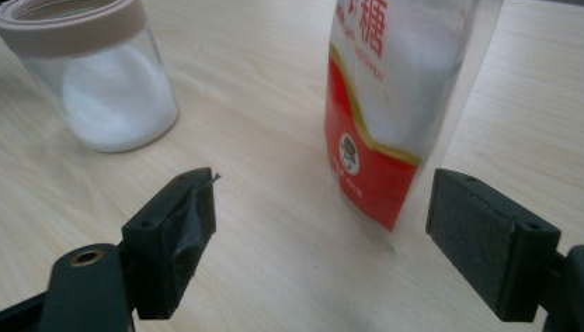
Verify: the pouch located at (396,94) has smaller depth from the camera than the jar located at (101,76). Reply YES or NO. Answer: YES
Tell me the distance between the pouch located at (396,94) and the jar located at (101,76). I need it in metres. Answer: 0.173 m
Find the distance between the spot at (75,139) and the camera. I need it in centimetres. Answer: 24.3 cm
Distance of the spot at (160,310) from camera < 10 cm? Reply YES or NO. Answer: YES
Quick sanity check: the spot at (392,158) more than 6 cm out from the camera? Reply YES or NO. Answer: YES
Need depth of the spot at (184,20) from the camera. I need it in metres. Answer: 0.396 m
